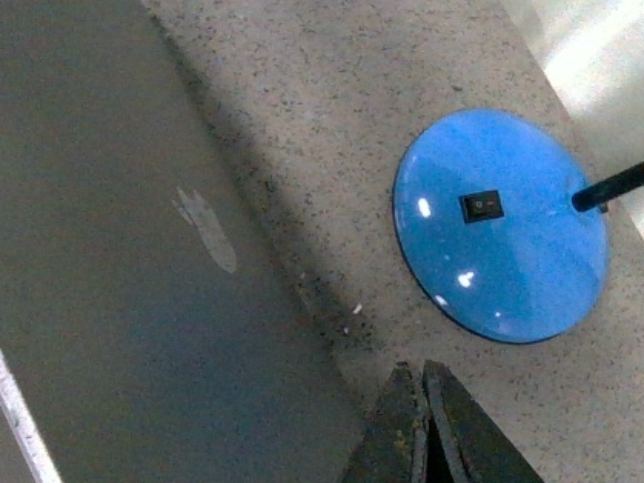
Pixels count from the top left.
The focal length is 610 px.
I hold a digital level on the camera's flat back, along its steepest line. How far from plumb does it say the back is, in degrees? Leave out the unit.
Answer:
62
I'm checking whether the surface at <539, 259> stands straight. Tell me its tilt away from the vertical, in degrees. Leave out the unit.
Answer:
75
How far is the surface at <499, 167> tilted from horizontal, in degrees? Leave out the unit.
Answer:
13
